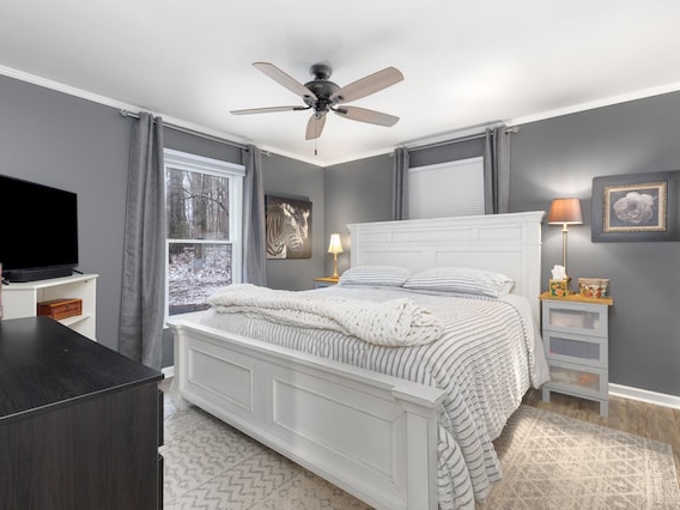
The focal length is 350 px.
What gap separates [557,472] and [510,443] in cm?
30

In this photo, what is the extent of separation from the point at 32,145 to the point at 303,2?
7.53ft

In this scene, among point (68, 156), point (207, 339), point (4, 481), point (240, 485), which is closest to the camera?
point (4, 481)

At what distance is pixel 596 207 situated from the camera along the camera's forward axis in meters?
2.96

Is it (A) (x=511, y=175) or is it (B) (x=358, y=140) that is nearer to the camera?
(A) (x=511, y=175)

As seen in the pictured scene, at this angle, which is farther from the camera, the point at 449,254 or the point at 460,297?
the point at 449,254

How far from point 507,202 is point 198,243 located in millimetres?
3189

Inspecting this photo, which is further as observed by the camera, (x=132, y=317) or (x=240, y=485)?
(x=132, y=317)

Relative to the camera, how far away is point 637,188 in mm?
2786

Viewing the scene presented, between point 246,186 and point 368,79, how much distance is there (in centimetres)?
235

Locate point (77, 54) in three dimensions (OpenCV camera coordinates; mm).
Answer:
(-1736, -1323, 2326)

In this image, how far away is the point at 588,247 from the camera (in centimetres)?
302

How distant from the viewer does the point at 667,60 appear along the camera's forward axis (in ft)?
7.78

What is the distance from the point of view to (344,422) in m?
1.62

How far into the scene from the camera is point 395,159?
4170 millimetres

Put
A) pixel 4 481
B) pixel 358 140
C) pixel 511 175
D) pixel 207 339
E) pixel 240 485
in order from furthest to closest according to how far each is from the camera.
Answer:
pixel 358 140, pixel 511 175, pixel 207 339, pixel 240 485, pixel 4 481

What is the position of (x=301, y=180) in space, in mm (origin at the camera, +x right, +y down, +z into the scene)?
(-526, -1006, 4737)

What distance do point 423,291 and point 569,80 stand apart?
6.52ft

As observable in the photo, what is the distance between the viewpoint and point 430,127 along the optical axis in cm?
363

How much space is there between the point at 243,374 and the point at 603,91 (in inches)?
136

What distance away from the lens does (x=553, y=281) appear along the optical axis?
2.91 m

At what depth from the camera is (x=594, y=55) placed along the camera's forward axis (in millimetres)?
2322

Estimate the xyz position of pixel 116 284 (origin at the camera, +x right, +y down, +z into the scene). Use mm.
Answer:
(-1947, 257, 3068)
